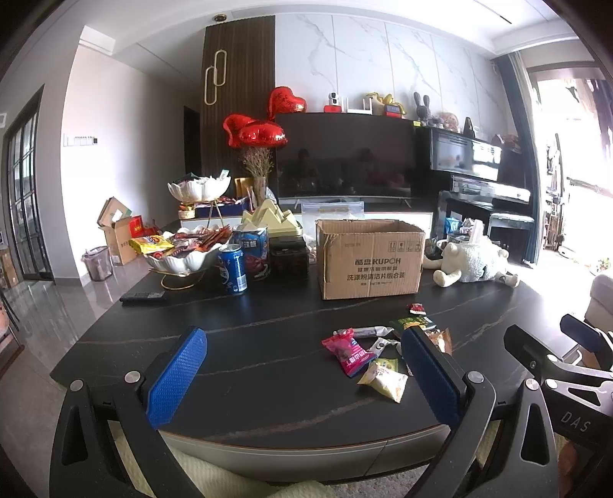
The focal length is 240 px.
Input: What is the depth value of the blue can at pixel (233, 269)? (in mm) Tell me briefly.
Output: The blue can at pixel (233, 269) appears at a camera distance of 525 millimeters.
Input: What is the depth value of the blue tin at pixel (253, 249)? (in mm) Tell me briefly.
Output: The blue tin at pixel (253, 249) appears at a camera distance of 587 millimeters.
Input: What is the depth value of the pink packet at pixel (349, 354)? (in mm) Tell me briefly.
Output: The pink packet at pixel (349, 354) appears at a camera distance of 335 millimeters.
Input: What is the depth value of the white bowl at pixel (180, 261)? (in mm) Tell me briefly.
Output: The white bowl at pixel (180, 261) appears at a camera distance of 501 millimeters.
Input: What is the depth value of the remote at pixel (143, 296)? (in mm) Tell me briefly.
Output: The remote at pixel (143, 296) appears at a camera distance of 513 millimeters.
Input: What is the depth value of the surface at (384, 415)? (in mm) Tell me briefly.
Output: The surface at (384, 415) appears at a camera distance of 247 millimeters.
